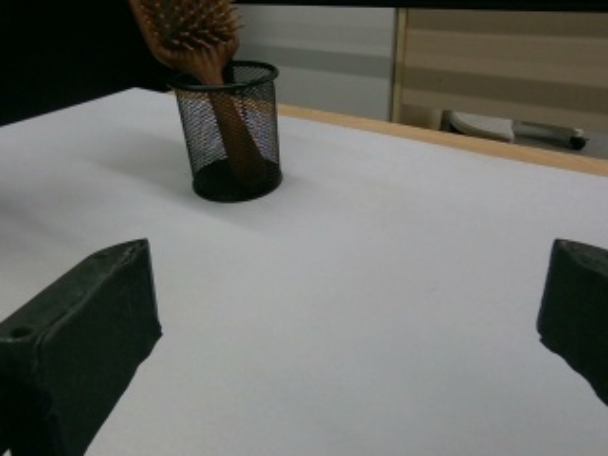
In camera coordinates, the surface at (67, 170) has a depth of 425 mm.
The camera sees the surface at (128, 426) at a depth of 186 mm.
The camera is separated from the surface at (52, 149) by 477 mm.
